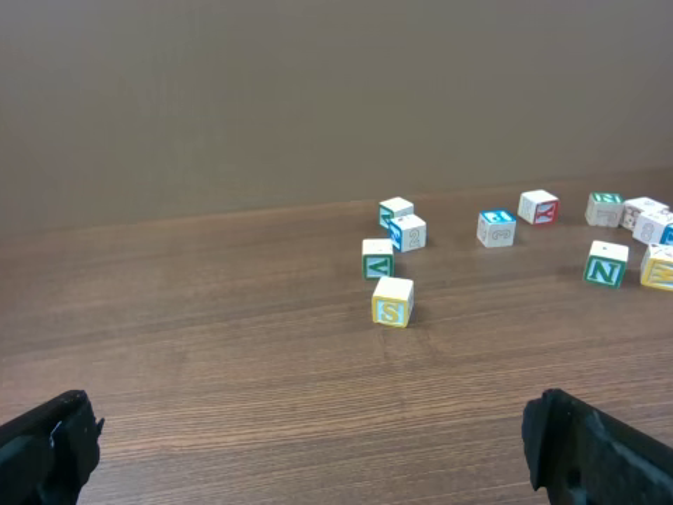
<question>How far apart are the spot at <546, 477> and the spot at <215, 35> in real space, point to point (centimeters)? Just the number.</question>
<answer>53.7</answer>
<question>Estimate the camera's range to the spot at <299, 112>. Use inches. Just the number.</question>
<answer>22.2</answer>
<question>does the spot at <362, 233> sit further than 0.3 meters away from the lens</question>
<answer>Yes</answer>
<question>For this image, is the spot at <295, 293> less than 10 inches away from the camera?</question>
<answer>No</answer>
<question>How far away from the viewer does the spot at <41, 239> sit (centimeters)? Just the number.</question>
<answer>56.8</answer>
